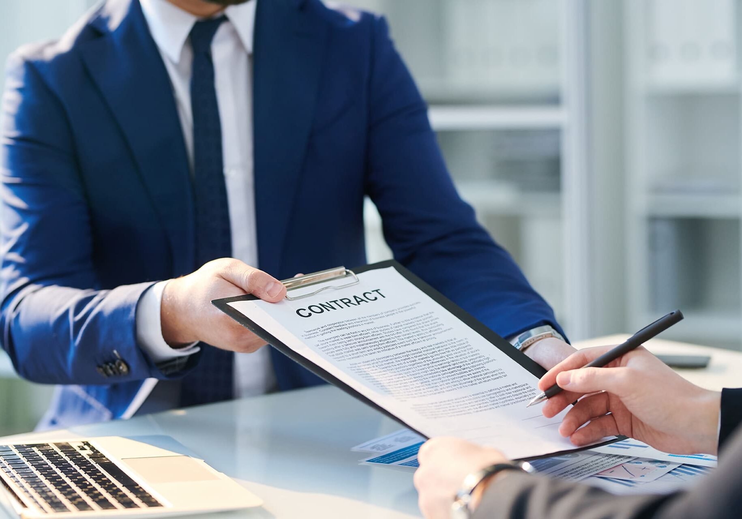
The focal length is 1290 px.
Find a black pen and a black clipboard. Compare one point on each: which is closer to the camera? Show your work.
Black pen: pixel (620, 350), depth: about 92.3 cm
Black clipboard: pixel (351, 281), depth: about 102.1 cm
Depths: 92.3 < 102.1
Closer: black pen
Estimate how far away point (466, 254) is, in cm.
129.6
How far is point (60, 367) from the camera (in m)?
1.16
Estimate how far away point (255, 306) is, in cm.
94.9
